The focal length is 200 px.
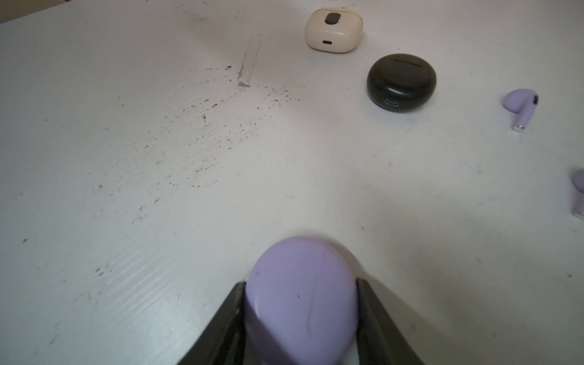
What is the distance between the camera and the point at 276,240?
0.112 metres

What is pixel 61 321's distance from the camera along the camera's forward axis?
9.9 centimetres

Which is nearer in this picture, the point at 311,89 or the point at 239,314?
the point at 239,314

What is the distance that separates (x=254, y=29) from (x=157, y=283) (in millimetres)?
245

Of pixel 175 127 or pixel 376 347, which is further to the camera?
pixel 175 127

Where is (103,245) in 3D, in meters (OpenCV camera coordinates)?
(-0.111, 0.036, 0.116)

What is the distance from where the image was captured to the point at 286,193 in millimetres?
126

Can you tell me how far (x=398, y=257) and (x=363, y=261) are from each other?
18mm

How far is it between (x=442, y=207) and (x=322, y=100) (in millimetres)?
110

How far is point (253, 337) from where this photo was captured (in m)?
0.063

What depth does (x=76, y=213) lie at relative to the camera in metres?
0.127

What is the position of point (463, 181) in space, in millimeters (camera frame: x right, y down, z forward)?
(100, 3, 126)

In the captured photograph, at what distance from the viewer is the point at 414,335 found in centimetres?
9.1

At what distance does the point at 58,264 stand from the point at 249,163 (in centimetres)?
11.4

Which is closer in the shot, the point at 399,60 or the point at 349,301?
the point at 349,301

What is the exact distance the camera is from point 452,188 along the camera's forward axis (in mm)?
124

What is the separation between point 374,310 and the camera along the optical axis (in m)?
0.076

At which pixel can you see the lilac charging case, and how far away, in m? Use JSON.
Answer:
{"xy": [303, 312], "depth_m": 0.081}
